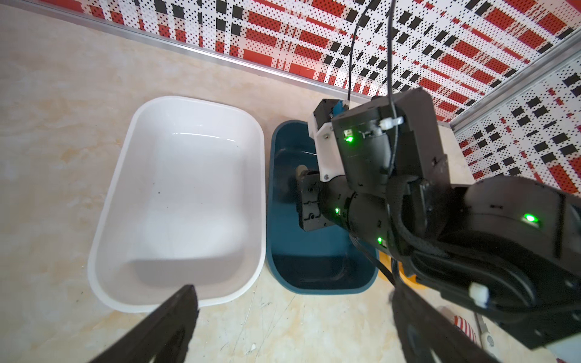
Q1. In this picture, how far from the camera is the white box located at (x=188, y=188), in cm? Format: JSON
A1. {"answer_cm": 29.8}

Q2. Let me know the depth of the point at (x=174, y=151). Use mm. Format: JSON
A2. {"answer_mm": 313}

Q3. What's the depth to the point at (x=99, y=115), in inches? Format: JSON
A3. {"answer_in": 11.8}

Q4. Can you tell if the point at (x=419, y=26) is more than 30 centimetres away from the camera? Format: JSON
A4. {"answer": true}

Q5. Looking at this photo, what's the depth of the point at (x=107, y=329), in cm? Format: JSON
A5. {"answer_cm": 21.6}

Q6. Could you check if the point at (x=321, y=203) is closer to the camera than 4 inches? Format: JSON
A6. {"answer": false}

